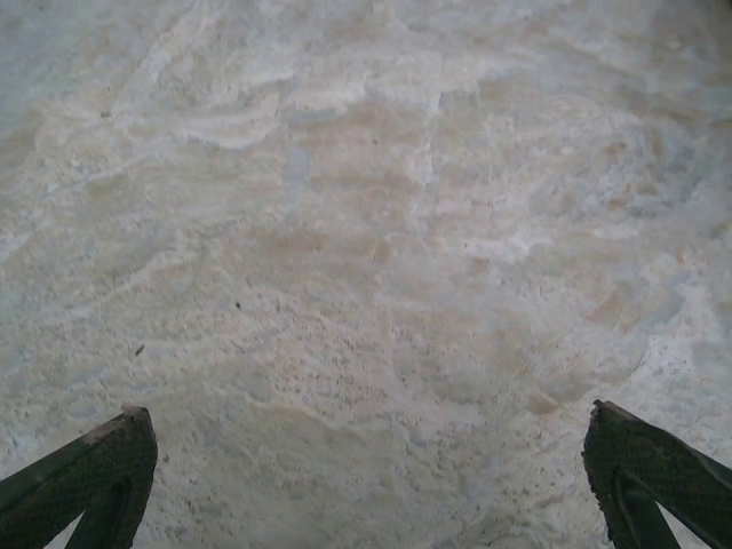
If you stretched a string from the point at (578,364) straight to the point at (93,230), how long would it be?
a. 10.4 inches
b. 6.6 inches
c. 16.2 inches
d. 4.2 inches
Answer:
b.
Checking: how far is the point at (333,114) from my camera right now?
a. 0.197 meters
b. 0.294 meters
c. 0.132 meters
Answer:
a.
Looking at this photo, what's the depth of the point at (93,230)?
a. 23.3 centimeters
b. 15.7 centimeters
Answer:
b.
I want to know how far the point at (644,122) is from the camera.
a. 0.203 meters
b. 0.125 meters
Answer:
a.
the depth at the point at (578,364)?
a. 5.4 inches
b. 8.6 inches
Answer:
a.
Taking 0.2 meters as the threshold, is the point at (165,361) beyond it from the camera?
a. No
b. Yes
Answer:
a.
